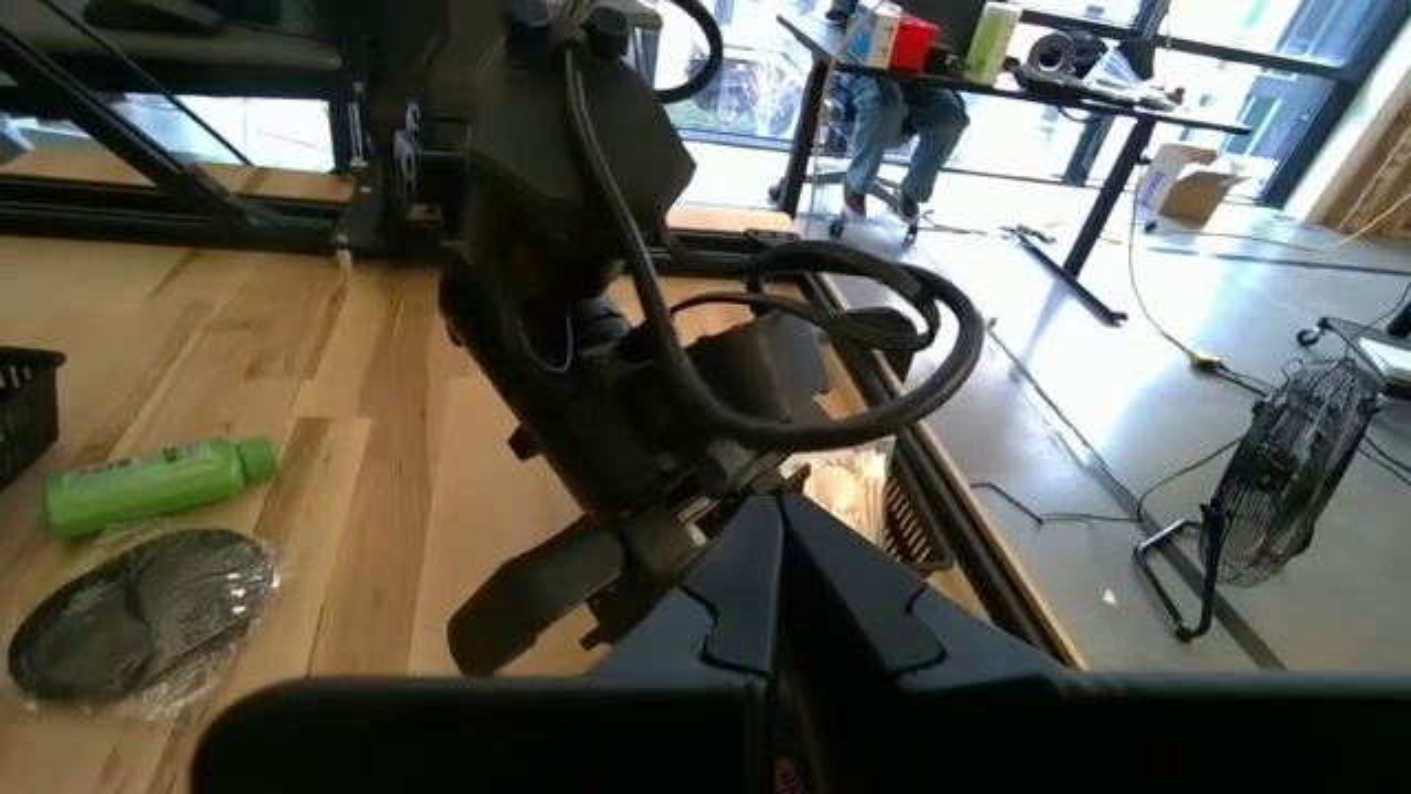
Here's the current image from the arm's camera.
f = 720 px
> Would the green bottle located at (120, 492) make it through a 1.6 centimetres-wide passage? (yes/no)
No
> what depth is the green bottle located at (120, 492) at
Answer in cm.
From the viewpoint of this photo, the green bottle located at (120, 492) is 35.6 centimetres away.
